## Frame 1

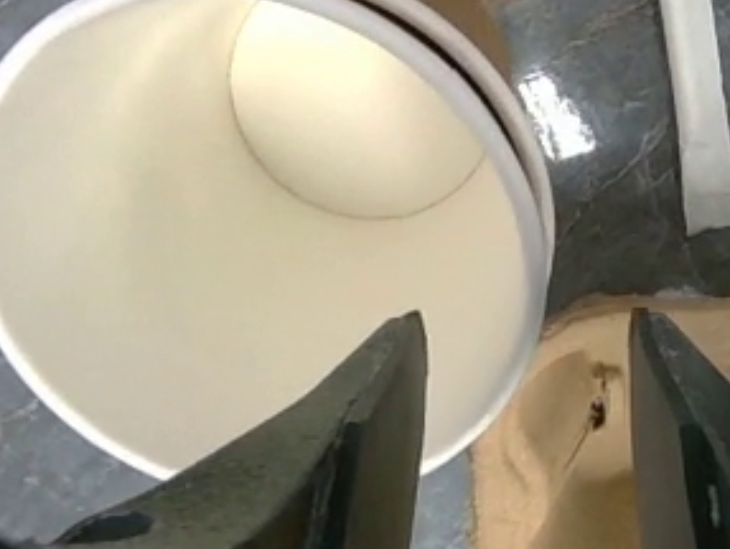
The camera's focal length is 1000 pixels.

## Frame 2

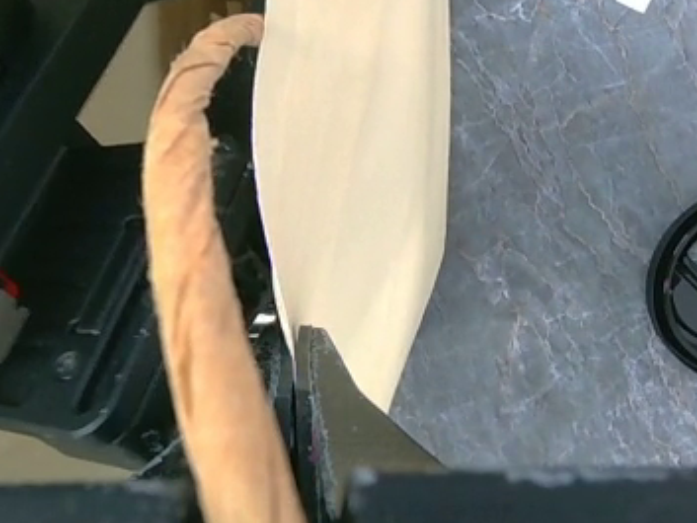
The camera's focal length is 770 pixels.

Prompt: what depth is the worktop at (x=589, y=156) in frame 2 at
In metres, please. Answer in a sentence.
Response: Seen from the camera, the worktop at (x=589, y=156) in frame 2 lies at a depth of 0.368 m.

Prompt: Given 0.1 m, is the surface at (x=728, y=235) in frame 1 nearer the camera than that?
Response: No

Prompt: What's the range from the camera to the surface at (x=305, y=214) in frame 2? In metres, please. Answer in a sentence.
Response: The surface at (x=305, y=214) in frame 2 has a depth from the camera of 0.146 m.

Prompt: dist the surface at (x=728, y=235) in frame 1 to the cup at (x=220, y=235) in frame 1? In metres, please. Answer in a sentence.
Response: The surface at (x=728, y=235) in frame 1 and the cup at (x=220, y=235) in frame 1 are 0.127 m apart.

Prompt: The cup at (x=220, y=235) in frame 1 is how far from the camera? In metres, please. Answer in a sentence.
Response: Looking through the camera, the cup at (x=220, y=235) in frame 1 is about 0.220 m away.

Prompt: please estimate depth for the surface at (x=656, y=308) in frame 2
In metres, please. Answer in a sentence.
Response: The surface at (x=656, y=308) in frame 2 sits 0.353 m from the camera.

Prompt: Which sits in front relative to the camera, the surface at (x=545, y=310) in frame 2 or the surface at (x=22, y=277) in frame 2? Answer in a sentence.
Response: Looking at the surface at (x=545, y=310) in frame 2 and the surface at (x=22, y=277) in frame 2, the camera sits closer to the surface at (x=22, y=277) in frame 2.

